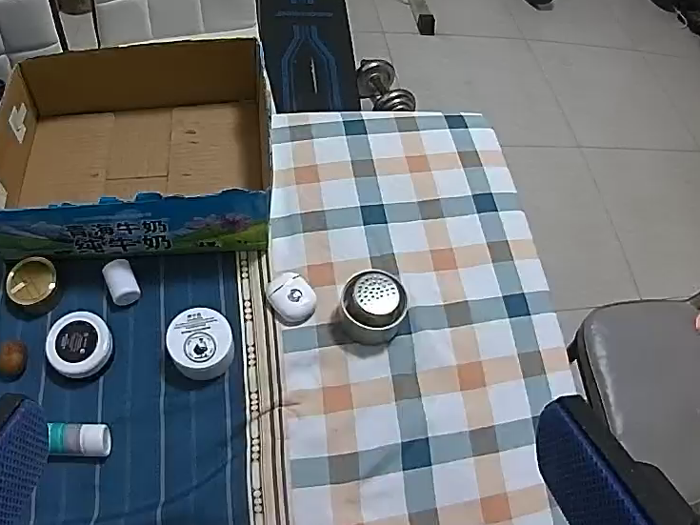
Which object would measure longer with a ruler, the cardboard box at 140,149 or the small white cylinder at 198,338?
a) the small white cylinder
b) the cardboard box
b)
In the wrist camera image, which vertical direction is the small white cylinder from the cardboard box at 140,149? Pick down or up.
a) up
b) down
b)
